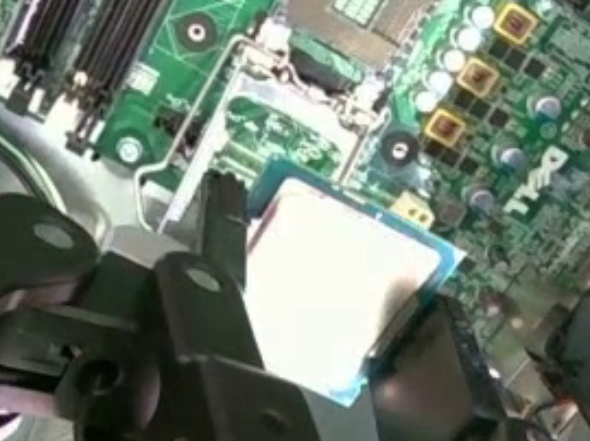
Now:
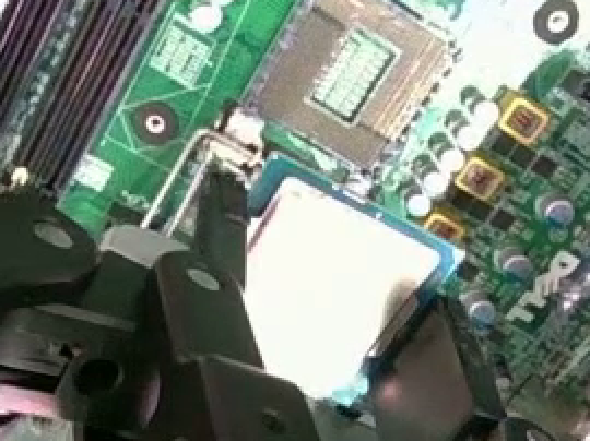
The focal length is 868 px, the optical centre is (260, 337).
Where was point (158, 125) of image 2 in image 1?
[199, 33]
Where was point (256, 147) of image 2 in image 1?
[284, 52]
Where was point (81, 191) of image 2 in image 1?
[132, 94]
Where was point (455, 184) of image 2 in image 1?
[457, 83]
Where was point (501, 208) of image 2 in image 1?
[497, 107]
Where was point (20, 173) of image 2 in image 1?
[80, 76]
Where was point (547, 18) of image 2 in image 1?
out of view
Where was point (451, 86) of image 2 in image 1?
out of view
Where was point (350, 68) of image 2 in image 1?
out of view
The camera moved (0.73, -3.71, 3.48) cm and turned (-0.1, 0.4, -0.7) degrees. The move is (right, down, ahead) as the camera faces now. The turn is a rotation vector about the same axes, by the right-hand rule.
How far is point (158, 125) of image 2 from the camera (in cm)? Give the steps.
Same point in image 1: (199, 33)
Lens distortion: small
Without the rotation = (199, 33) rotated by (0.1, -0.4, 0.7) degrees = (197, 30)
Parallax in y = 30 - 125 = -95 px
Pixels from centre = 30 - 337 = -307 px
Depth = (focal length * move down - pixels from centre * move ahead) / parallax = (868 * (-3.71) - (-307) * 3.48) / (-95) = (-3220.28 - (-1068.36)) / (-95) = -2151.92 / (-95) = 22.7 cm
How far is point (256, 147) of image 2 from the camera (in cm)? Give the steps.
Same point in image 1: (284, 52)
Lens distortion: small
Without the rotation = (284, 52) rotated by (0.1, -0.4, 0.7) degrees = (281, 51)
Parallax in y = 51 - 147 = -96 px
Pixels from centre = 51 - 337 = -286 px
Depth = (focal length * move down - pixels from centre * move ahead) / parallax = (868 * (-3.71) - (-286) * 3.48) / (-96) = (-3220.28 - (-995.28)) / (-96) = -2225 / (-96) = 23.2 cm
